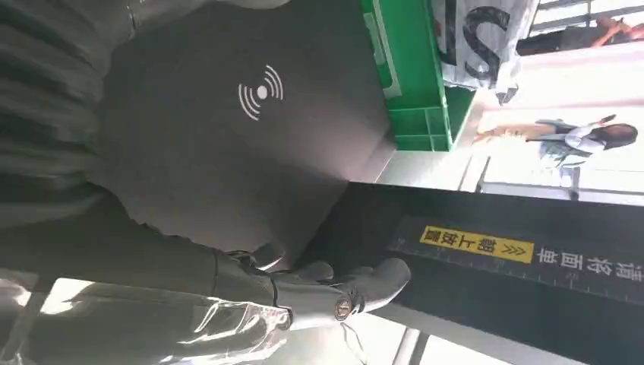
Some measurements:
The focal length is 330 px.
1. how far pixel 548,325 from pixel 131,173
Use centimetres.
Approx. 29.9 centimetres.
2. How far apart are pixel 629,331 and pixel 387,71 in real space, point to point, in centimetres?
Approx. 39.0 centimetres.
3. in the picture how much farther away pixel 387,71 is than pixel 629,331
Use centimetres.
Approx. 27.7 centimetres.
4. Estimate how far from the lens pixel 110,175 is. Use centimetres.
Approx. 20.4 centimetres.
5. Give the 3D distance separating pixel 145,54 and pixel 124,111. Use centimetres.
Approx. 4.0 centimetres.
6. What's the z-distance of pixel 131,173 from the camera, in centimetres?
Approx. 21.5 centimetres.
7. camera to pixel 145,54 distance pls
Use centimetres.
Approx. 21.2 centimetres.
